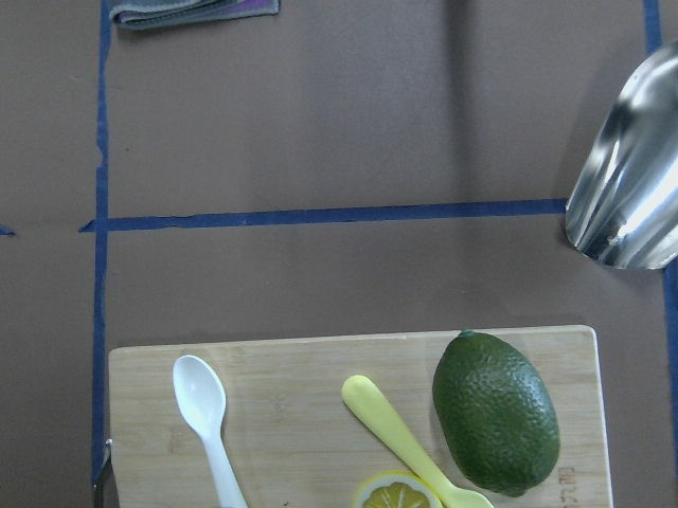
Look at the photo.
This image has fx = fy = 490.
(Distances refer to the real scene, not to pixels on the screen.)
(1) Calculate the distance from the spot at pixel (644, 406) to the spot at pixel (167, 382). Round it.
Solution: ~32 centimetres
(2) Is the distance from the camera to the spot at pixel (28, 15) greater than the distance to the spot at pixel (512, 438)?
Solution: yep
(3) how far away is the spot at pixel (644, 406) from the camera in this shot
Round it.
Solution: About 32 centimetres.
